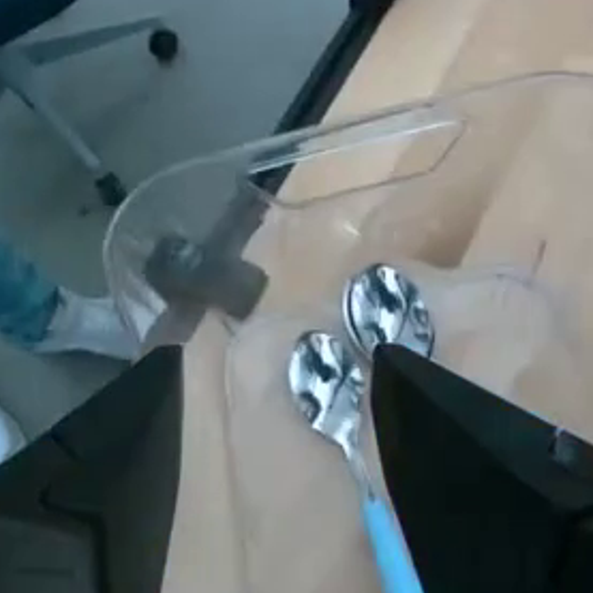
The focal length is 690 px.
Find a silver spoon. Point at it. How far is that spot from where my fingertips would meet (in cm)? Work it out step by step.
Where the fingertips would meet: pixel (276, 371), depth ≈ 10.9 cm
Silver spoon: pixel (384, 302), depth ≈ 27.6 cm
Ahead = object depth - fingertip depth = 27.6 - 10.9 = 16.7 cm
Right of the fingertips ≈ 5.9 cm
Down from the fingertips ≈ 0.1 cm
Distance = sqrt(ahead^2 + right^2 + down^2) = sqrt(16.7^2 + 5.9^2 + 0.1^2) = 17.7 cm
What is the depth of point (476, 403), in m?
0.08
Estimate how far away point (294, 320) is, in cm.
31.0
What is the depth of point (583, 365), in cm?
26.9
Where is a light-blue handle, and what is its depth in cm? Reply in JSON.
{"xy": [392, 576], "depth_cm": 24.4}
